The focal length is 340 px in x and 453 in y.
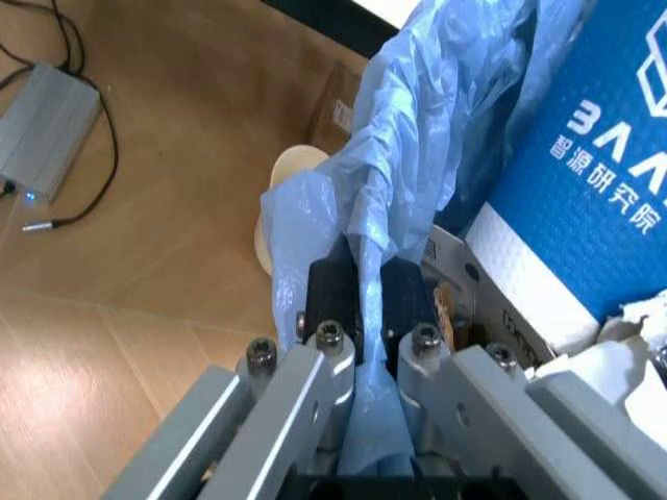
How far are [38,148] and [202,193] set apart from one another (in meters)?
0.364

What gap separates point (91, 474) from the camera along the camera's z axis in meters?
0.686

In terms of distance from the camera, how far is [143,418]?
29.67 inches

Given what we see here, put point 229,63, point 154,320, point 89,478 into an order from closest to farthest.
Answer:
1. point 89,478
2. point 154,320
3. point 229,63

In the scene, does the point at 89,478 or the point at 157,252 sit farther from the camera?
the point at 157,252

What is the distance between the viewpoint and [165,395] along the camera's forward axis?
2.574 ft

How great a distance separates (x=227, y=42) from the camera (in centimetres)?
114.6

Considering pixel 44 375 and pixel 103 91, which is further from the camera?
pixel 103 91

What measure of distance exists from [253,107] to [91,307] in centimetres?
64.4

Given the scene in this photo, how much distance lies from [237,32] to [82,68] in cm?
48.1

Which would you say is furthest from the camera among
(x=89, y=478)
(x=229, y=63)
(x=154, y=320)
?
(x=229, y=63)

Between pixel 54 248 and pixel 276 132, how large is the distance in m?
0.651

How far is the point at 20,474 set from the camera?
0.641 metres

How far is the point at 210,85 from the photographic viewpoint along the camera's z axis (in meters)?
1.068

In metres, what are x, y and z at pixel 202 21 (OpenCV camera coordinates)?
(-0.429, -0.574, 1.123)

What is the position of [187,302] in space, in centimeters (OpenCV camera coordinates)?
(-36.8, 9.8, 86.2)

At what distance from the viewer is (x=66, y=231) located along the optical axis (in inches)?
30.80

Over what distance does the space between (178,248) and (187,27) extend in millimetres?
574

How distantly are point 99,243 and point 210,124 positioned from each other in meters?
0.400

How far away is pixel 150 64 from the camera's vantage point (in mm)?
994

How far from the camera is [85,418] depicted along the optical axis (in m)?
0.707

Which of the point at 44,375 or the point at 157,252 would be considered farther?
the point at 157,252

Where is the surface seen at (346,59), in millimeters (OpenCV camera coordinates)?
(58, -567, 1340)
